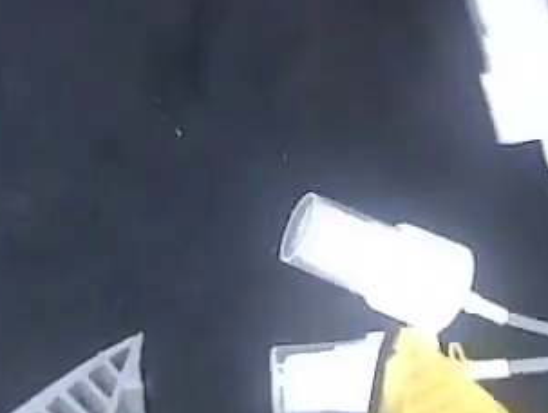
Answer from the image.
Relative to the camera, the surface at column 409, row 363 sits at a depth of 13.0 cm.
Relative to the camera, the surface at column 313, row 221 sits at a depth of 23.7 cm.
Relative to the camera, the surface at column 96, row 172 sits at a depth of 24.2 cm.
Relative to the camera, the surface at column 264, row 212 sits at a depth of 24.1 cm.
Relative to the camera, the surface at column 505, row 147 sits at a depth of 23.5 cm.
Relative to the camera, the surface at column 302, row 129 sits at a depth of 23.9 cm.
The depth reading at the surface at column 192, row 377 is 24.5 cm.
